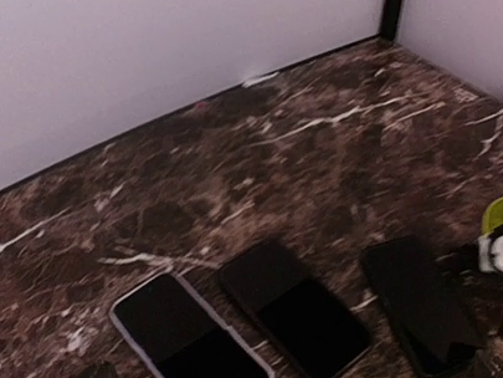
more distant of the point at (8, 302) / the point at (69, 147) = the point at (69, 147)
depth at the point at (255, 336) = 36.6 cm
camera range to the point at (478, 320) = 36.2 cm
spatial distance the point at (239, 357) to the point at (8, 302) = 24.5 cm
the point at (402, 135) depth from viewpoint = 56.6 cm
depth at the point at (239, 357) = 34.1 cm
